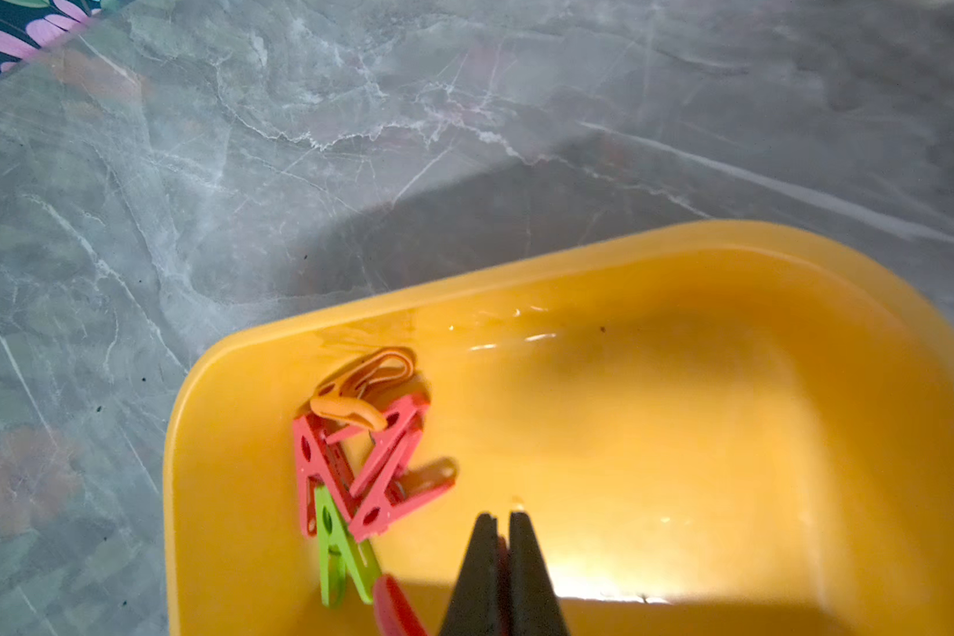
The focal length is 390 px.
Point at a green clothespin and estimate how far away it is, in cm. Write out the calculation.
Position in the image: (345, 557)
Opposite edges: (319, 547), (369, 543)
Span in pixels = √((369 - 319)² + (547 - 543)²) = 50 px
Actual span ≈ 2.4 cm
Depth = focal length · actual span / span in pixels = 390 · 2.4 / 50 = 18.7 cm
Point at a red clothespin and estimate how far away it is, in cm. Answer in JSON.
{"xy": [407, 409], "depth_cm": 17.7}
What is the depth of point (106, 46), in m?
0.304
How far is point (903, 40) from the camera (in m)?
0.133
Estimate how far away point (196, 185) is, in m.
0.255
